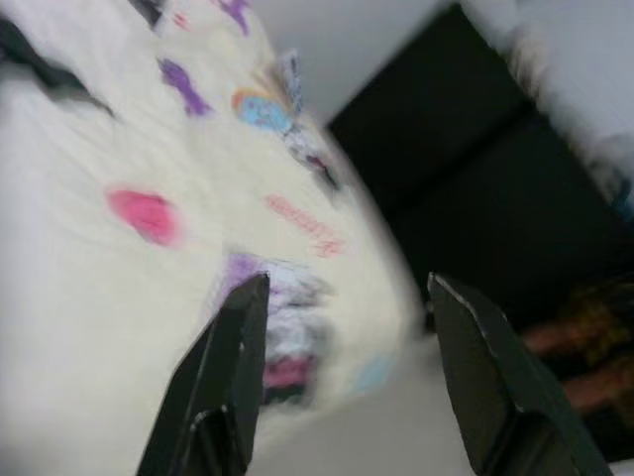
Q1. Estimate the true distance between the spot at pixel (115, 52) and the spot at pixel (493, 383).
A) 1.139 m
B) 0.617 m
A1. B

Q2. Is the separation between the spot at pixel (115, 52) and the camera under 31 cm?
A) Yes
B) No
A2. B

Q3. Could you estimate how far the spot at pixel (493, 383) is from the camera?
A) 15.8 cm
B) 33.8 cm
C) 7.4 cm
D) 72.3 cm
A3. C

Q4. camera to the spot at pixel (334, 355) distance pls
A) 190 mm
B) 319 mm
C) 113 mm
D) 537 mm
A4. D

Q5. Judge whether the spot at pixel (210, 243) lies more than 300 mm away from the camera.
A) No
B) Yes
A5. B

